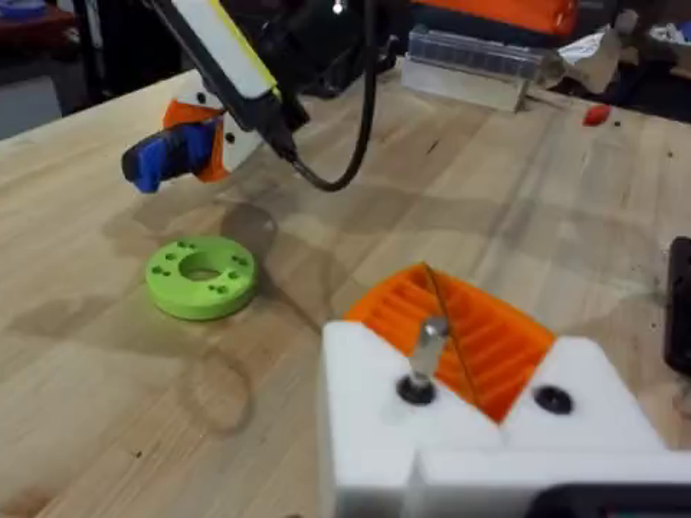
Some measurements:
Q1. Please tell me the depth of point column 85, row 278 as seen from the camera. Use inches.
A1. About 16.4 in from the camera.

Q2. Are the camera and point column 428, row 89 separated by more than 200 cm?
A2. no

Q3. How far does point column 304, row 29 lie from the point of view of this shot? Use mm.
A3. It's 419 mm away.

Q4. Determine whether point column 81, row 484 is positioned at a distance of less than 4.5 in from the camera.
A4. no

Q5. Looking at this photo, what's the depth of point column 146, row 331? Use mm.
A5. 379 mm.

